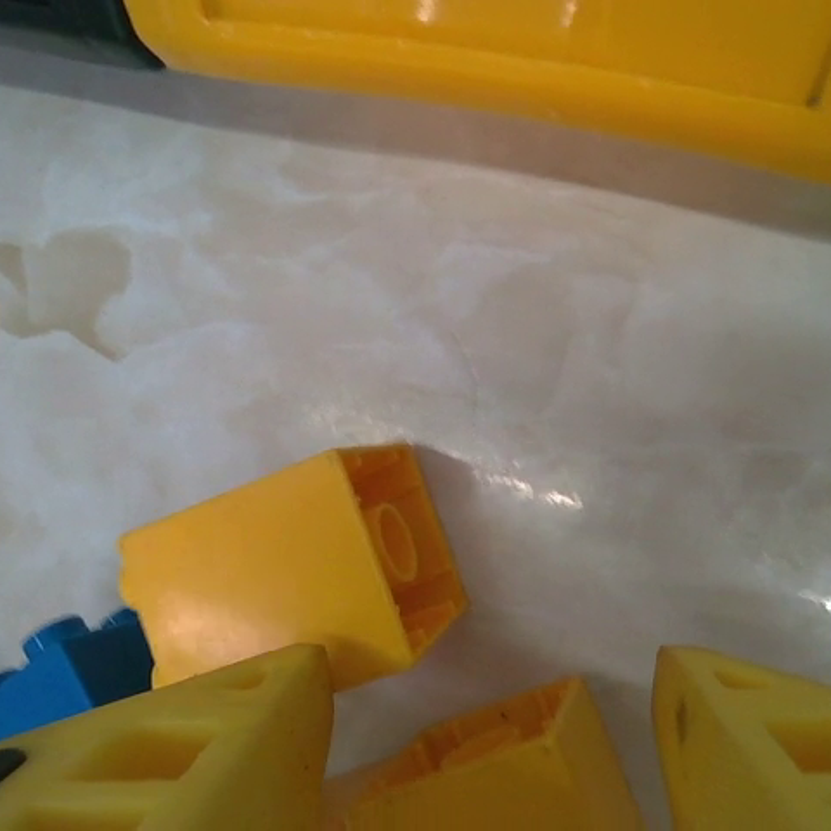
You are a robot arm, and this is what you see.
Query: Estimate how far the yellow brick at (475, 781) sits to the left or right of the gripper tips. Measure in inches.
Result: Left: 0.1in.
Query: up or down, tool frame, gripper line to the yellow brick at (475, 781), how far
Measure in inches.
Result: Down: 0.1in.
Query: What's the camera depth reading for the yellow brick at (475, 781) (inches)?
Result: 3.2in.
